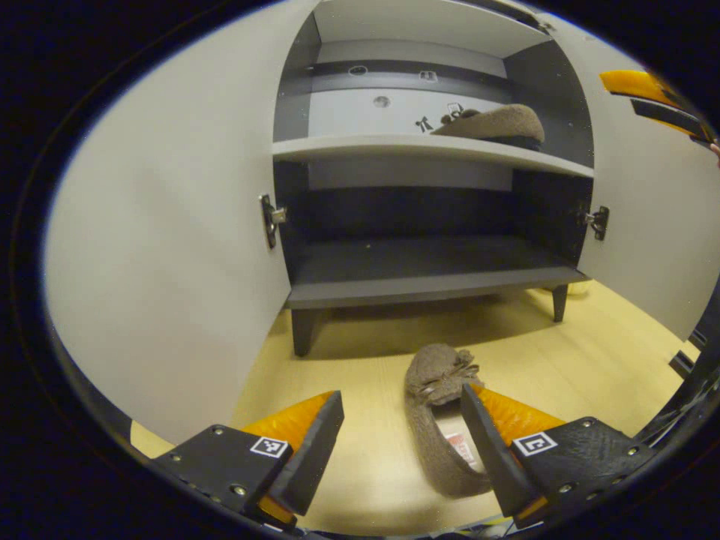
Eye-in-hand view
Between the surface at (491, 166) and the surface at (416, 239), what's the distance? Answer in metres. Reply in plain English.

Taking depth into account, the surface at (491, 166) and the surface at (416, 239) are 0.281 metres apart.

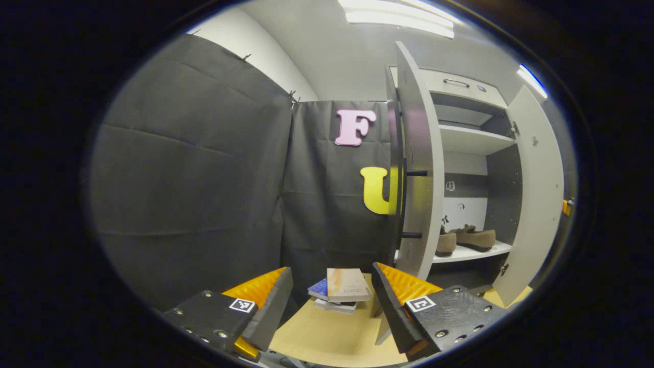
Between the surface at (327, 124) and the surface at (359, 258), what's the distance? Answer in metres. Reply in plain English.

Taking depth into account, the surface at (327, 124) and the surface at (359, 258) are 1.122 metres apart.

